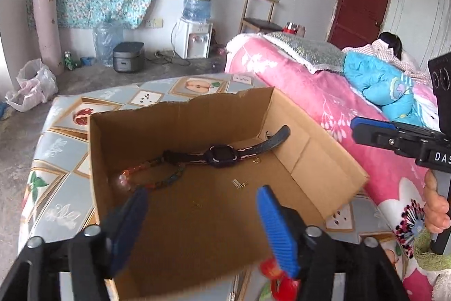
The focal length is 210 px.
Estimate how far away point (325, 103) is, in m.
0.501
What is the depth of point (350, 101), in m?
0.543
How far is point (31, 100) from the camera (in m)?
1.046
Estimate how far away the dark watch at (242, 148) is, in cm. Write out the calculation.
Actual span ≈ 18.9 cm
Edge pixels: (173, 163), (285, 139)
Span in the image = √((285 - 173)² + (163 - 139)²) = 115 px
Depth = focal length × actual span / span in the image = 210 × 18.9 / 115 = 34.5 cm
